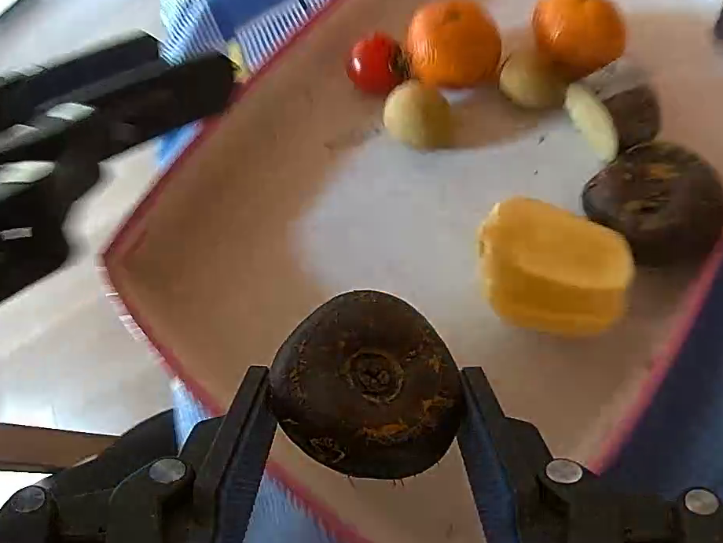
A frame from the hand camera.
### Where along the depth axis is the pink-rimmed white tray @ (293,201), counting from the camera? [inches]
7.7 inches

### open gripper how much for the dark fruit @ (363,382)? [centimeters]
4.4 centimeters

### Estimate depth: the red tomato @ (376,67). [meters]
0.189 meters

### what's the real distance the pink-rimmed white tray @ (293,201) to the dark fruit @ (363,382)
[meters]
0.110 meters

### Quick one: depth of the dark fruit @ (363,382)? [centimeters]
10.1 centimeters

